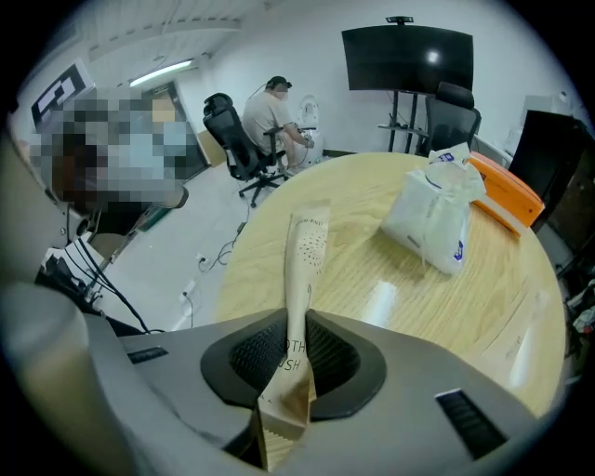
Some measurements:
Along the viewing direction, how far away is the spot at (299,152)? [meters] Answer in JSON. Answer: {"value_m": 1.98}
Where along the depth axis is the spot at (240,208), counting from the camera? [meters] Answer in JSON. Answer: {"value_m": 2.02}
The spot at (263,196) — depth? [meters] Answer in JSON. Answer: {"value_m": 2.00}
